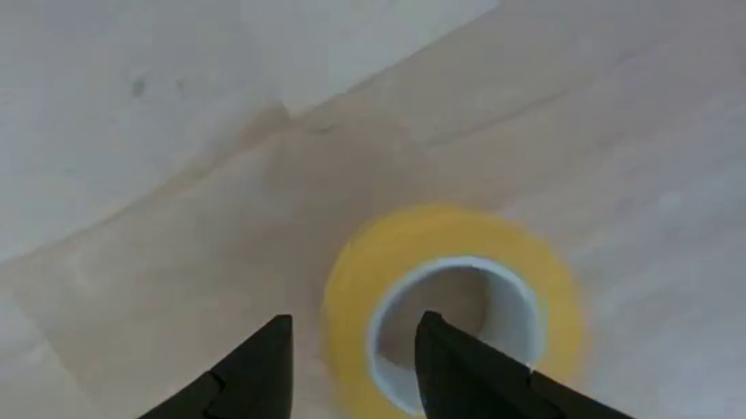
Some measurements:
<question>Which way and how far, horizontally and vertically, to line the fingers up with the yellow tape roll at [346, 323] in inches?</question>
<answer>left 0.0; up 0.1</answer>
